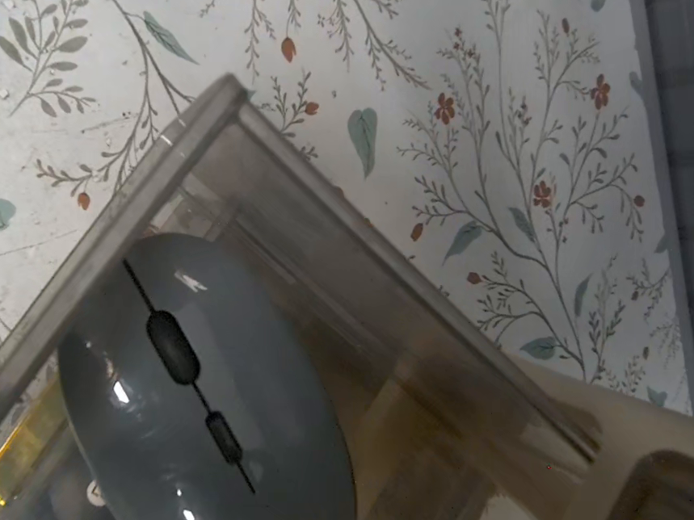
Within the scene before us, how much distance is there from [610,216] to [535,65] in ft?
0.378

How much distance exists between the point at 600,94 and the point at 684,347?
7.97 inches

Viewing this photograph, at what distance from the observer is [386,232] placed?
0.964 ft

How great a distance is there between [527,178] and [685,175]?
7.37 inches

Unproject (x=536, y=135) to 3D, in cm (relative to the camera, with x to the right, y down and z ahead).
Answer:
(10.9, -7.0, 34.5)

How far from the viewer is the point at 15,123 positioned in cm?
19.1

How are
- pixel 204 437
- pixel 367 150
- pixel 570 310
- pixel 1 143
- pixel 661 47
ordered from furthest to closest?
pixel 661 47
pixel 570 310
pixel 367 150
pixel 1 143
pixel 204 437

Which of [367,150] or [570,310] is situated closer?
[367,150]

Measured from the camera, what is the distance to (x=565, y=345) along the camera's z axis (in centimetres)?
38.1

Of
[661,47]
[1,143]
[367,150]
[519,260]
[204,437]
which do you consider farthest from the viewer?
[661,47]

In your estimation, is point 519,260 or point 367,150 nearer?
point 367,150

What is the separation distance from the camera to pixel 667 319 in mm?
440

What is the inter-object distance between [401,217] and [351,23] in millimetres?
95

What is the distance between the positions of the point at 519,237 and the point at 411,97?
110 mm

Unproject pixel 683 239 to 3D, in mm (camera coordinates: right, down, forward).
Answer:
(246, -15, 451)

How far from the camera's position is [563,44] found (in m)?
0.348

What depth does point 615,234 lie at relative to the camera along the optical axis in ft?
1.299

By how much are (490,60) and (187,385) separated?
9.94 inches

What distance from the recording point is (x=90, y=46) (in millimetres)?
203

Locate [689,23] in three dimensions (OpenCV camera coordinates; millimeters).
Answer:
(231, -153, 415)

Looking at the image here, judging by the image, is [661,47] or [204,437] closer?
[204,437]

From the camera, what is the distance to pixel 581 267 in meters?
0.381

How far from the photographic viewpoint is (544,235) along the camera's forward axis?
0.359 m
